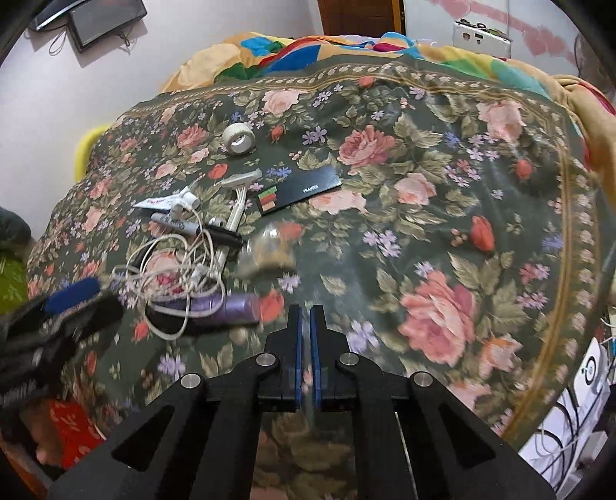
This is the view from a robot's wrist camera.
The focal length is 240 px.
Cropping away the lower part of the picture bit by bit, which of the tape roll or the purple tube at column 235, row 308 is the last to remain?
the tape roll
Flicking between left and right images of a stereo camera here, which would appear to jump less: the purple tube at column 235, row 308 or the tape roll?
the tape roll
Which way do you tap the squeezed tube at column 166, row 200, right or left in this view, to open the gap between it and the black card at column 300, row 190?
left
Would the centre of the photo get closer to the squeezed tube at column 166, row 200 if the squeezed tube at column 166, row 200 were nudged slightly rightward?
yes
